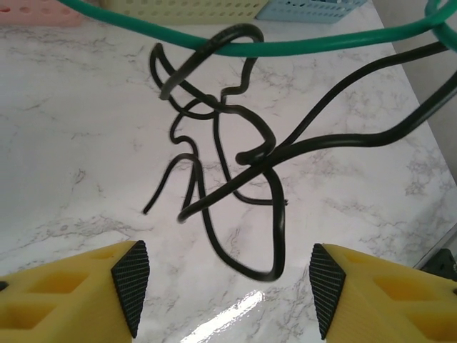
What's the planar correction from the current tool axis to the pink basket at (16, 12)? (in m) left: 0.181, then up: 0.075
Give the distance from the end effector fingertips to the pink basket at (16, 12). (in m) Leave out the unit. 0.277
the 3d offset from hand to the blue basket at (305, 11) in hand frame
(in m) right: 0.107, then up: 0.080, then forward: 0.407
